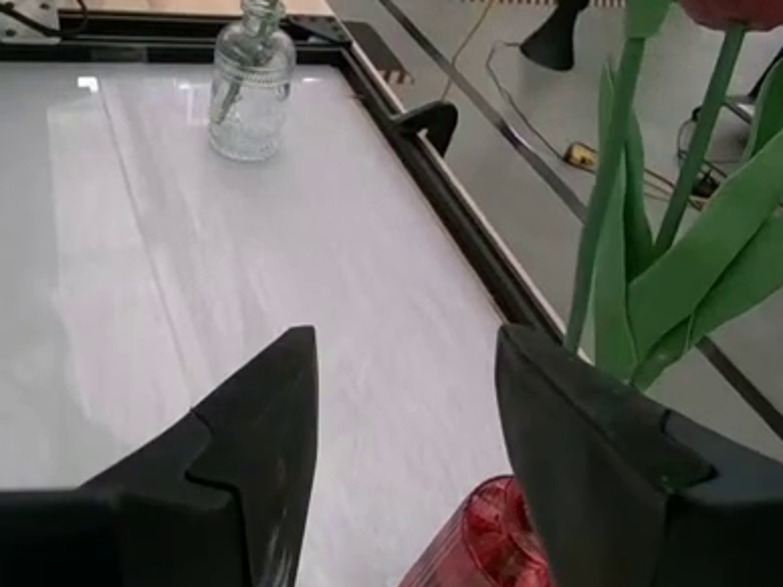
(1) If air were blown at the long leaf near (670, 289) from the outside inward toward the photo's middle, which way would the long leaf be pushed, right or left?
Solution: Left.
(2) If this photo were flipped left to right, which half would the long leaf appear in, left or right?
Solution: Left.
